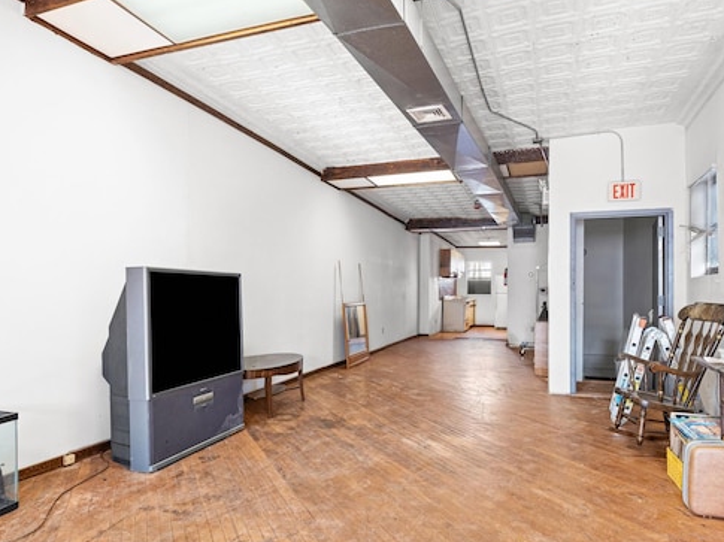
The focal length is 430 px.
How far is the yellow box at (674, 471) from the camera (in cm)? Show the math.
Opposite edges: (668, 446), (679, 490)
Actual size ≈ 29.6 cm
Size in the image = √((679 − 668)² + (490 − 446)²) = 45 px
Distance from the camera = focal length × actual size / size in the image = 430 × 29.6 / 45 = 282.8 cm
